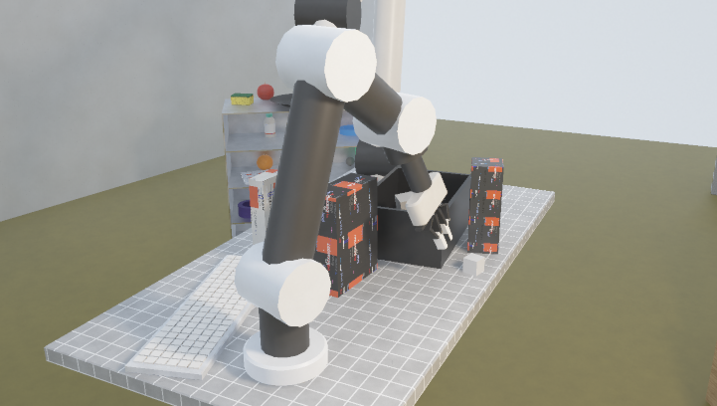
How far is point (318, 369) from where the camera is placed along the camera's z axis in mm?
1074

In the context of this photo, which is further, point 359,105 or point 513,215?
point 513,215

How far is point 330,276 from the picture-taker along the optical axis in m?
1.32

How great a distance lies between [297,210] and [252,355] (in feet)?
0.82

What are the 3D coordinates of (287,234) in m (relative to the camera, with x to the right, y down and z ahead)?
(-0.105, 0.047, 1.015)

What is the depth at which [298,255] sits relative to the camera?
40.32 inches

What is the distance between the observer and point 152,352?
1116 mm

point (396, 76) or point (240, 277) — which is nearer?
point (240, 277)

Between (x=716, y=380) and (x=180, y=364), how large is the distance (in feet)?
6.14

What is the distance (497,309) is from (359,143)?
133.6 cm

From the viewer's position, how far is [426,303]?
4.273ft

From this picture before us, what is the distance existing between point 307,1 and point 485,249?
66.3 cm

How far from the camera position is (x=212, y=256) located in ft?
4.96

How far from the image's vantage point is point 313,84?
979 millimetres

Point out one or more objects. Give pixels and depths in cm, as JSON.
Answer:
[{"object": "keyboard", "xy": [196, 328], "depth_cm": 119.0}, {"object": "box", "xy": [349, 231], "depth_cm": 131.6}, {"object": "block", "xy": [473, 264], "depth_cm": 140.4}]

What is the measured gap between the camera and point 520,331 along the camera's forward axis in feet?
8.91

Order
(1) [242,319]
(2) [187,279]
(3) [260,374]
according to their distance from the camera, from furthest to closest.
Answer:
(2) [187,279] → (1) [242,319] → (3) [260,374]

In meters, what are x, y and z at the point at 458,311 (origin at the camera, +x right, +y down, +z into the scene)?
(0.187, 0.203, 1.269)
